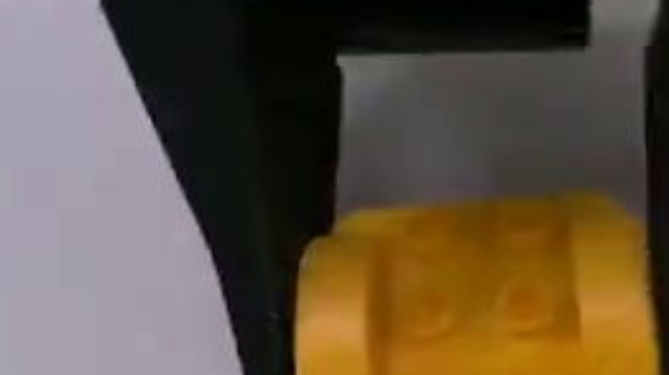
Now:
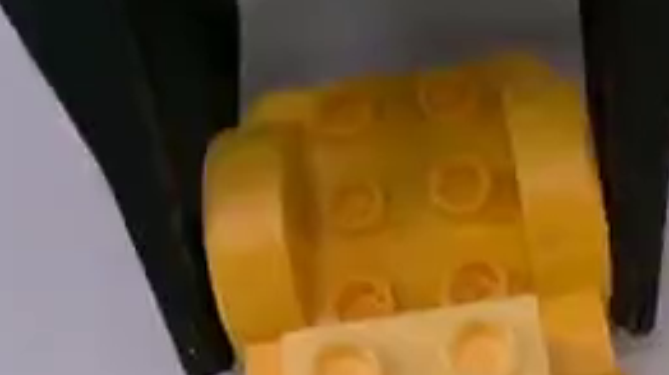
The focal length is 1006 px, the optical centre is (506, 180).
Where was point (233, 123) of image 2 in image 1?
[327, 232]
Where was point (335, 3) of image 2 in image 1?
[429, 133]
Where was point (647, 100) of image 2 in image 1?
out of view
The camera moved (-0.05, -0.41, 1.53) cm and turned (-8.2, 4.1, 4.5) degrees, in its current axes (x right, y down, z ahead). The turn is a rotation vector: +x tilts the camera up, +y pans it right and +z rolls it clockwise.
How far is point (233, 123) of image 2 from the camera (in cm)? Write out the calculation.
Same point in image 1: (327, 232)
Lens distortion: small
With the camera's turn undone = (327, 232) rotated by (8.2, -4.1, -4.5) degrees = (250, 105)
Shift in y = 105 - 123 = -18 px
Pixels from centre = 105 - 180 = -75 px
Depth = (focal length * move down - pixels from centre * move ahead) / shift = (1006 * (-0.41) - (-75) * 1.53) / (-18) = (-412.46 - (-114.75)) / (-18) = -297.71 / (-18) = 16.5 cm
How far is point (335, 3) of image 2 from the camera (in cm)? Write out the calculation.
Same point in image 1: (429, 133)
Lens distortion: small
With the camera's turn undone = (429, 133) rotated by (8.2, -4.1, -4.5) degrees = (345, -5)
Shift in x = 345 - 335 = 10 px
Pixels from centre = 345 - 506 = -161 px
Depth = (focal length * move right - pixels from centre * move ahead) / shift = (1006 * (-0.05) - (-161) * 1.53) / 10 = (-50.3 - (-246.33)) / 10 = 196.03 / 10 = 19.6 cm
